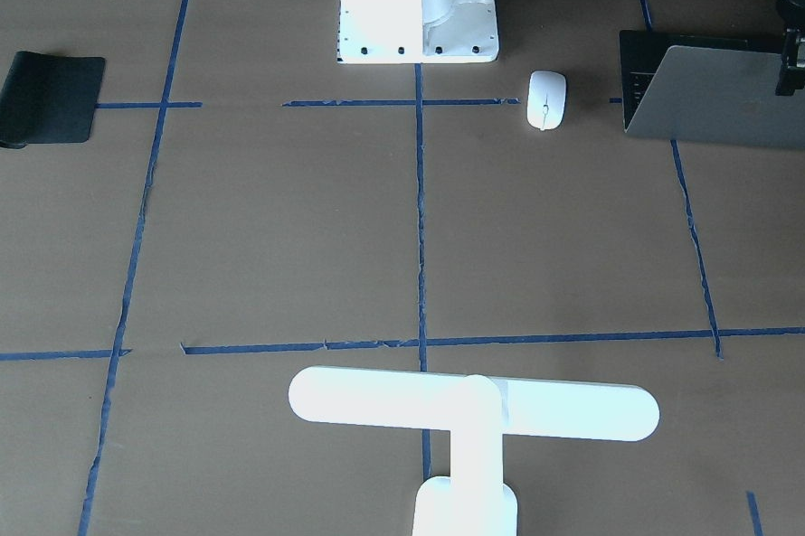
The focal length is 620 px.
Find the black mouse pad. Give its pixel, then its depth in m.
(75, 81), 0.982 m
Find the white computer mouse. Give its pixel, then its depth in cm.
(545, 109), 97.2 cm
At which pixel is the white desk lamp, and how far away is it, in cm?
(465, 523), 42.5 cm
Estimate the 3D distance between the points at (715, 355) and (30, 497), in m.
0.870
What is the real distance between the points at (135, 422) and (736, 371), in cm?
78.1
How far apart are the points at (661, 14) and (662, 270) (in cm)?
50.2
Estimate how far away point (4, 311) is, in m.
0.828
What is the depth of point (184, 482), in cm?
75.3
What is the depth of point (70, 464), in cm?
75.5
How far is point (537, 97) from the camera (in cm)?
97.8
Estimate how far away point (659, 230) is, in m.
0.920
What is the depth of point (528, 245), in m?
0.903
